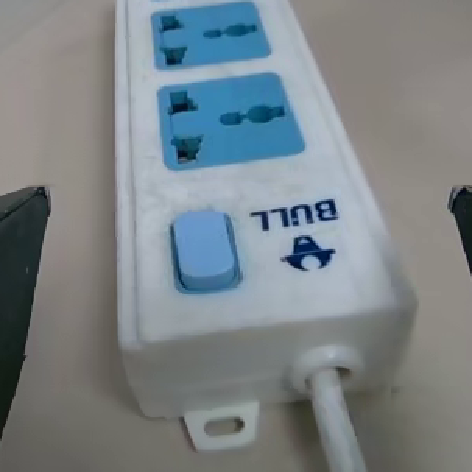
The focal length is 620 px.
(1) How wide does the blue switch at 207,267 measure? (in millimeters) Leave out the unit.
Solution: 13
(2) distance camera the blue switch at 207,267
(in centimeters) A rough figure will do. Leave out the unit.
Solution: 12
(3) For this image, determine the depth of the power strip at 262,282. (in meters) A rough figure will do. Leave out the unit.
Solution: 0.12
